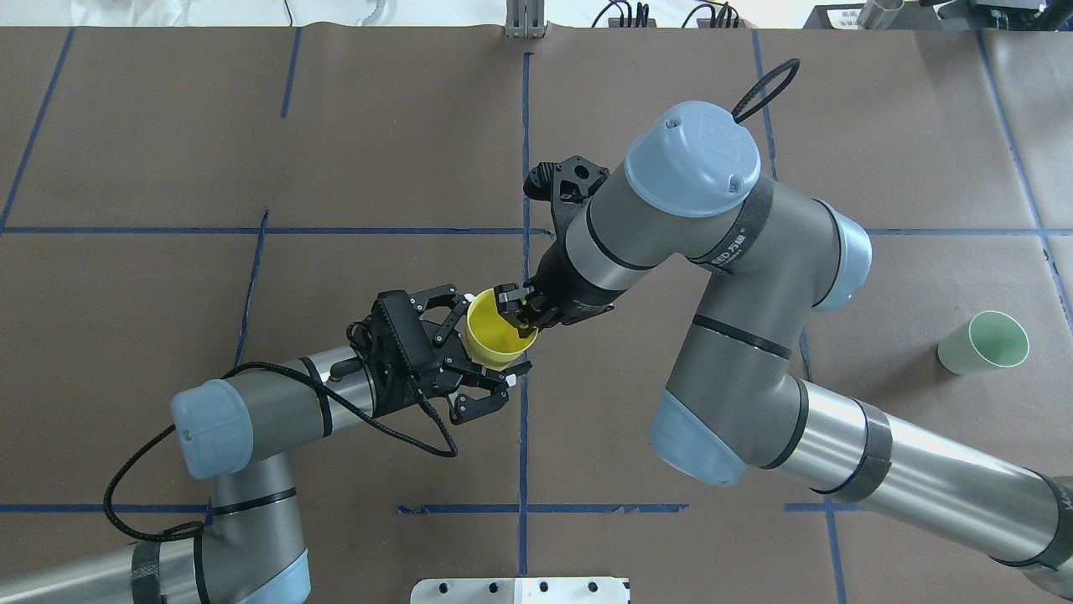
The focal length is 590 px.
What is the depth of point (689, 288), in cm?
86.3
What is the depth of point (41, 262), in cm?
86.3
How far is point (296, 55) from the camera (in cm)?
101.3
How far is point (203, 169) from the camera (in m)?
0.934
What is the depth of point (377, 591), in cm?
71.9
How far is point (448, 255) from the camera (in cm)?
88.5
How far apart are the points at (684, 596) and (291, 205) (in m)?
0.782
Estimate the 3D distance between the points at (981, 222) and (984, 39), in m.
0.377
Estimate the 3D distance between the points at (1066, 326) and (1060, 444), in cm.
17.9
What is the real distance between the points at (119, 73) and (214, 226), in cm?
36.4
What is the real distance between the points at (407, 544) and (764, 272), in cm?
56.5
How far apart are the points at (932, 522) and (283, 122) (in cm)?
100.5
